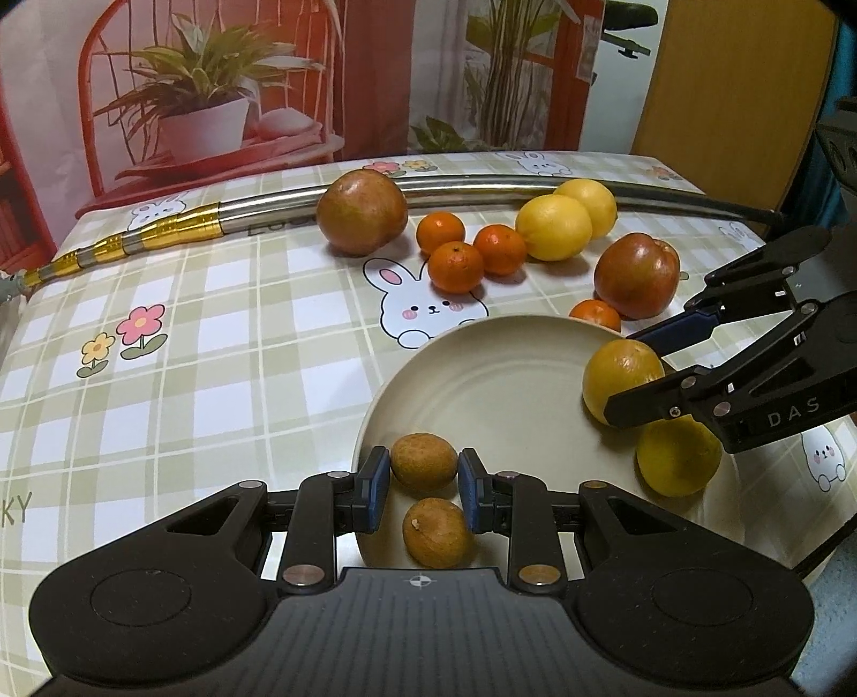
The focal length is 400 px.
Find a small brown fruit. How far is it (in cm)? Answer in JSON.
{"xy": [423, 460], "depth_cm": 15.3}
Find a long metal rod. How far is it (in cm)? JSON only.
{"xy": [254, 214], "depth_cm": 30.4}
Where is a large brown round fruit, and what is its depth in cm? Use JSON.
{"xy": [361, 211], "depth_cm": 25.8}
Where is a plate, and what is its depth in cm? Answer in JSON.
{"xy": [495, 385], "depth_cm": 21.4}
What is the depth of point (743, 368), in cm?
11.5
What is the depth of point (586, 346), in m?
0.22
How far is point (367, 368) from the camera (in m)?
0.23
